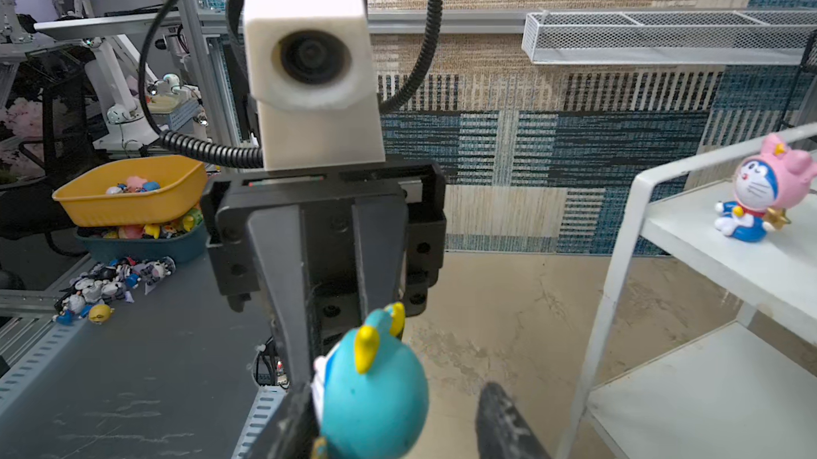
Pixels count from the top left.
Operator: Say whether the figurine at x=773, y=177 is less than 30 cm from the pincer tips.
A: Yes
B: No
Robot: A
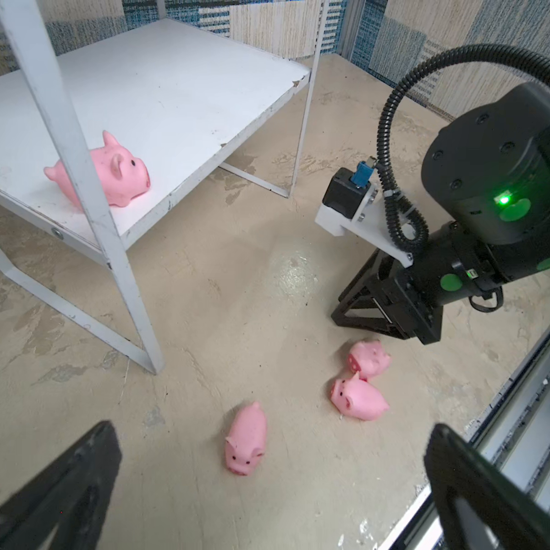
Operator: Say whether the pink plastic pig at x=245, y=442 is less than 11 cm from the pincer tips.
A: Yes
B: No
Robot: B
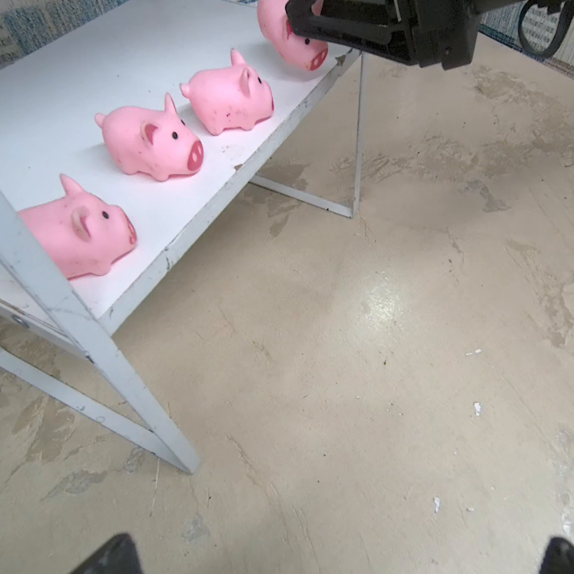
Operator: Say whether the pink plastic pig at x=230, y=94 is less than 50 cm from the pincer tips.
A: No
B: Yes
Robot: B
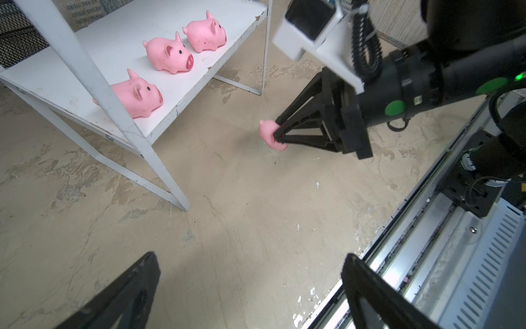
Operator: Say whether the figurine at x=269, y=126 is less than 11 cm from the pincer tips.
A: Yes
B: No
Robot: B
